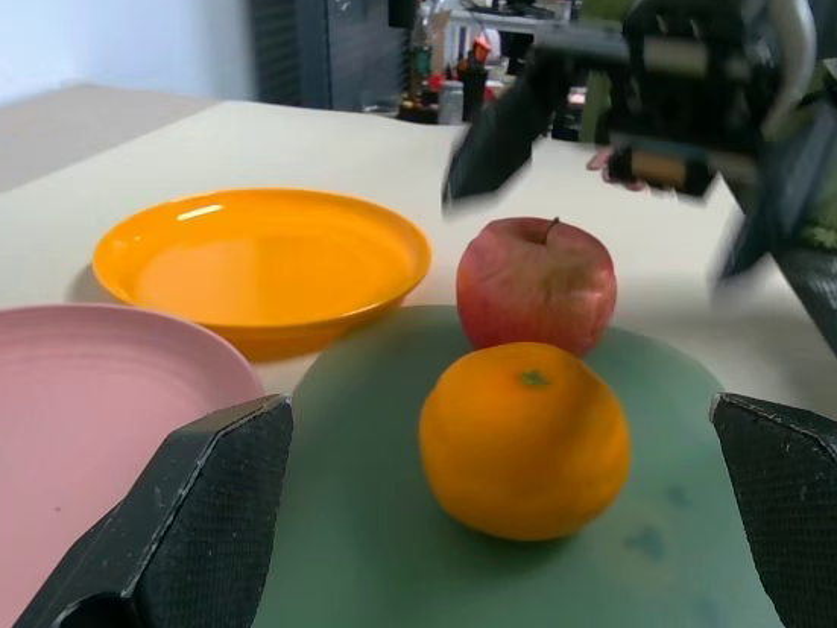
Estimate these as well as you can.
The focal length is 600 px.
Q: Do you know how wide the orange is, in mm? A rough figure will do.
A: approx. 71 millimetres
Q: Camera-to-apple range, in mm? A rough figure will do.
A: approx. 263 millimetres
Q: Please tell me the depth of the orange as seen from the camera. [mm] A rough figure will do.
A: approx. 189 millimetres
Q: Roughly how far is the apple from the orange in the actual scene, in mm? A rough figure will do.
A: approx. 97 millimetres
